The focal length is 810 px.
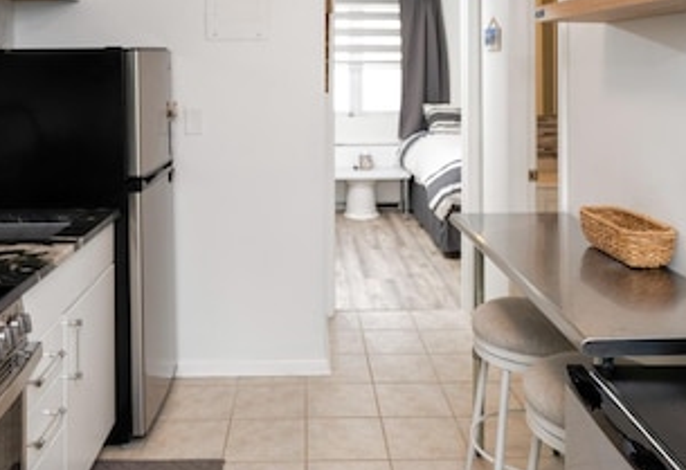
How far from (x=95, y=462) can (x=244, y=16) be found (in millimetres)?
1968

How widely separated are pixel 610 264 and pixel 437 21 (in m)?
6.08

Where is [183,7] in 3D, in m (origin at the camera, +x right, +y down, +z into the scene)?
(-0.72, -1.03, 3.53)

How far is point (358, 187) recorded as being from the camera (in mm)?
7910

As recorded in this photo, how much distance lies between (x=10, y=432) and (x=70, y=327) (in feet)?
2.28

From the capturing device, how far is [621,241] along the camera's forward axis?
2307 millimetres

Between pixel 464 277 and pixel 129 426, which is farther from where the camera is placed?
pixel 464 277

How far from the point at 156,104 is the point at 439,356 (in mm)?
1917

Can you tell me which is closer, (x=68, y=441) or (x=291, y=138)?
(x=68, y=441)

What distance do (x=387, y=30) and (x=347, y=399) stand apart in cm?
539

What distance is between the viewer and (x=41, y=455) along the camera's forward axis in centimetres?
209

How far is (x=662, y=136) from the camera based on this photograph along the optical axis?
7.80ft

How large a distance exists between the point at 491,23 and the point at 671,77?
2.06 m

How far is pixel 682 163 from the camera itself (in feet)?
7.45

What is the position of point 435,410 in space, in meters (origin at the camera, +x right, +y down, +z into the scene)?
(0.36, 0.71, 3.48)

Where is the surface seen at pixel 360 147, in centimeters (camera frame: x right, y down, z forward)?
(16, -88, 808)

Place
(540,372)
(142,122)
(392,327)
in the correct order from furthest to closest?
1. (392,327)
2. (142,122)
3. (540,372)

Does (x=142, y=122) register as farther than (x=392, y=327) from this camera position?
No

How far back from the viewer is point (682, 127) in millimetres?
2258

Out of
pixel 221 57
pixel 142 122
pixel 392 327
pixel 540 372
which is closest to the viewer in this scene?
pixel 540 372

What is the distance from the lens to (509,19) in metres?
3.93

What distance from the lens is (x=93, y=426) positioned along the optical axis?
8.70 feet

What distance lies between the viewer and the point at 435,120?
25.3 feet
